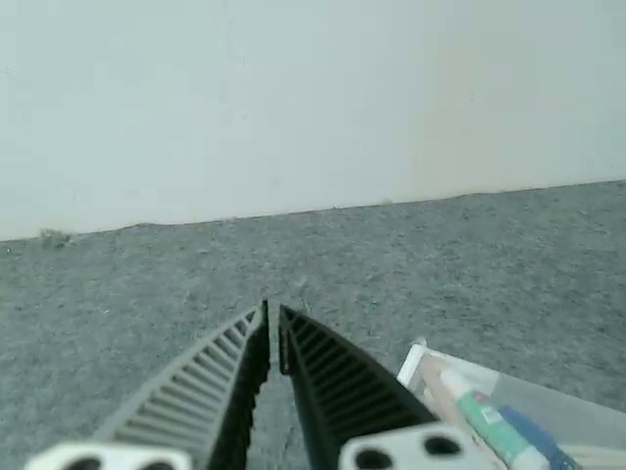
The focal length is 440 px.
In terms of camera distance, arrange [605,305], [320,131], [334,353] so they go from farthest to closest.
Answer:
[320,131] → [605,305] → [334,353]

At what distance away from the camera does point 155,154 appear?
548 millimetres

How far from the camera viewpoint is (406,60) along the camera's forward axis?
0.503 metres

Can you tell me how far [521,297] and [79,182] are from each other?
54.0 cm

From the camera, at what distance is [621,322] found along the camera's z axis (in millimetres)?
413

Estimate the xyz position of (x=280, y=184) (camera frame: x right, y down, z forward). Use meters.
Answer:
(-0.042, -0.074, 0.585)

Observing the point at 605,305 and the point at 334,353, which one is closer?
the point at 334,353

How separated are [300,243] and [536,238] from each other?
27.8 cm

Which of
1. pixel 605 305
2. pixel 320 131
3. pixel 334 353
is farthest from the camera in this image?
pixel 320 131

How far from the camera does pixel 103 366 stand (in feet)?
1.390

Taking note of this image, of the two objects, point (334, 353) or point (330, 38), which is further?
point (330, 38)

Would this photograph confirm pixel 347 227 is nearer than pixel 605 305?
No

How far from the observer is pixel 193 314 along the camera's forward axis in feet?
1.549

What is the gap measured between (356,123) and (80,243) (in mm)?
392

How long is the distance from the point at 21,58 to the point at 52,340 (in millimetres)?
300

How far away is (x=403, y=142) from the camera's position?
22.10 inches

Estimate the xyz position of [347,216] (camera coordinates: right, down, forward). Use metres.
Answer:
(0.048, -0.031, 0.587)

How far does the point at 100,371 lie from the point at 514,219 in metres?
0.490

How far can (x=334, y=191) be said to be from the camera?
59.9cm

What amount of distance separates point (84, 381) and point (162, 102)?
1.010 ft

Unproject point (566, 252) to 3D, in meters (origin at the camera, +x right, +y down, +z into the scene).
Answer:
(0.283, 0.013, 0.494)

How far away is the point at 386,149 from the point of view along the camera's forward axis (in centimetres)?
56.6

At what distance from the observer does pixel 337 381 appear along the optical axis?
94mm
